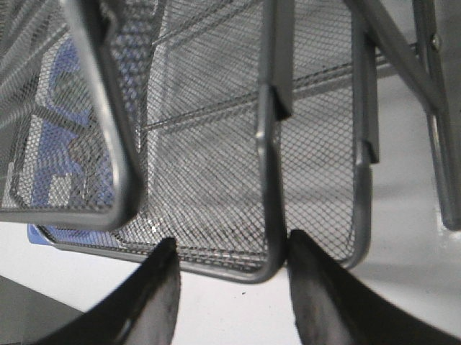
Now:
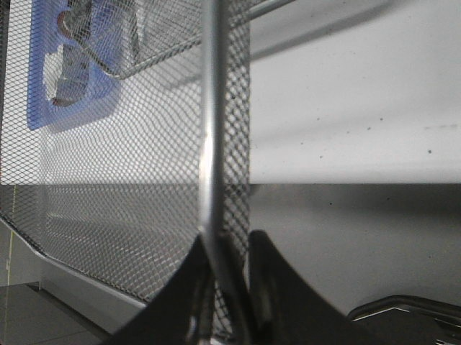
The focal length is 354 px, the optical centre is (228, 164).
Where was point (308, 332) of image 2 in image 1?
on the gripper
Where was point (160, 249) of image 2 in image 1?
out of view
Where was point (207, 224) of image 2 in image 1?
moved
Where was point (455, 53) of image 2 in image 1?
out of view
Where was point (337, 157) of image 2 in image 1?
out of view
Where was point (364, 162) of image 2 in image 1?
out of view
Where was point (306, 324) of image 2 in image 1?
on the gripper
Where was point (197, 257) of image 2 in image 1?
on the gripper
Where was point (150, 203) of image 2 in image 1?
out of view
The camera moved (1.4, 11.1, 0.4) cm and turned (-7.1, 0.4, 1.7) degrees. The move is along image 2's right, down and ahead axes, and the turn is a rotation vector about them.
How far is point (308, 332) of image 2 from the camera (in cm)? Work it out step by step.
Same point in image 1: it moves with the camera, so can't triangulate
Estimated depth ≈ 6.2 cm
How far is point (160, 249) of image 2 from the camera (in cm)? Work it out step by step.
Same point in image 1: out of view, so can't triangulate
Estimated depth ≈ 20.7 cm
